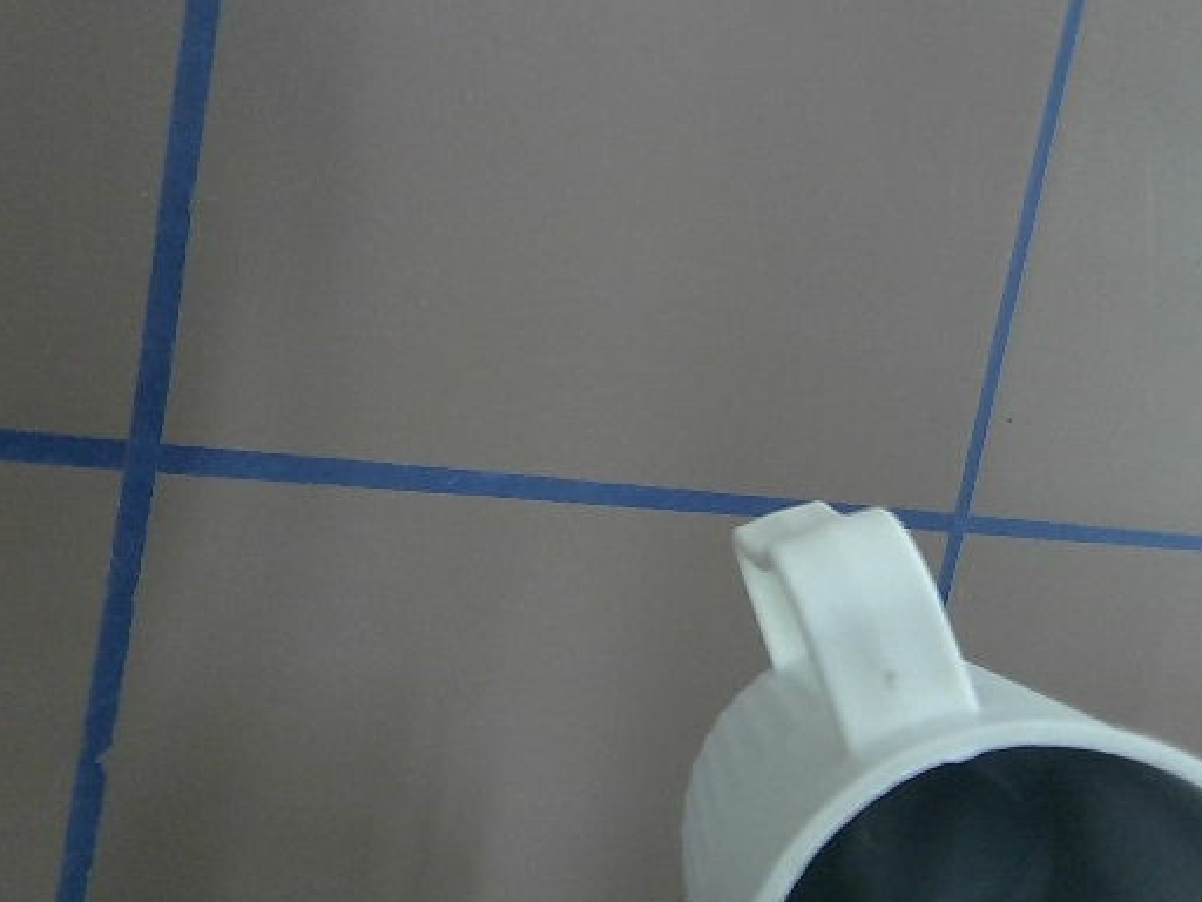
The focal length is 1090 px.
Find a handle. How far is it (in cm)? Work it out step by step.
Location: (841, 593)
Edge pixels: (809, 505), (893, 732)
Size in the image = sqrt((893 - 809)^2 + (732 - 505)^2) = 242 px
True size ≈ 4.0 cm
Distance = focal length * true size / size in the image = 1090 * 4.0 / 242 = 18.0 cm
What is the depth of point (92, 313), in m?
0.34
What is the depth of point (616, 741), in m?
0.47
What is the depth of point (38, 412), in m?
0.34
